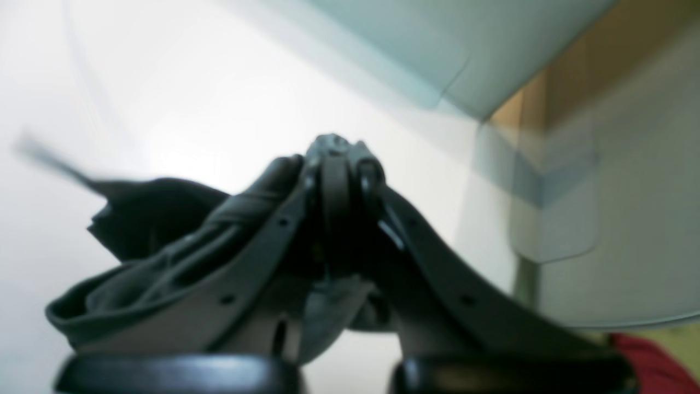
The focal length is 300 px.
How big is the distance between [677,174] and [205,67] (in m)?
0.632

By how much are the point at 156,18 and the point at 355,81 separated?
312 mm

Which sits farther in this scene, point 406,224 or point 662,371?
point 662,371

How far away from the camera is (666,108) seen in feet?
1.280

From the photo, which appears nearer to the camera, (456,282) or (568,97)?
(456,282)

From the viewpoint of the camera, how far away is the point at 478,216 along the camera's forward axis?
0.498m

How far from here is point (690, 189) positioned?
332 mm

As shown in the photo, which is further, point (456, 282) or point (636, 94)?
point (636, 94)

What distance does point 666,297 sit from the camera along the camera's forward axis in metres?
0.313

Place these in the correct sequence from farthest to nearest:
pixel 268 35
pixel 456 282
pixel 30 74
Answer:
1. pixel 268 35
2. pixel 30 74
3. pixel 456 282

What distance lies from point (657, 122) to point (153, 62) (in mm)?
691

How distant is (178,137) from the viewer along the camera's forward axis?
0.392 meters

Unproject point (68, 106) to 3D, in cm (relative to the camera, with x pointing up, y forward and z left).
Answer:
(11.0, 35.9, 34.3)

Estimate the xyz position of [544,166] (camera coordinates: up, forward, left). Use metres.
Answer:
(0.057, 0.548, -0.355)

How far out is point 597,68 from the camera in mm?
522

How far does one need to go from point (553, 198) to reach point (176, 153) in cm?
57.6

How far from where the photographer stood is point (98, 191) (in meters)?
0.338

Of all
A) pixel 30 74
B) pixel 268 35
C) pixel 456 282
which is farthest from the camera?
pixel 268 35

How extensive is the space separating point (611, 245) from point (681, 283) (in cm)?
8.2

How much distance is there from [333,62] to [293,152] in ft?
0.641

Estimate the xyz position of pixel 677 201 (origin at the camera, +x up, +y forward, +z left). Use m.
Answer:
(-0.005, 0.340, -0.377)

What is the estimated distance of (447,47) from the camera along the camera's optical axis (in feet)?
1.611

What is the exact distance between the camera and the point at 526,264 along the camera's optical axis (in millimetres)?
490
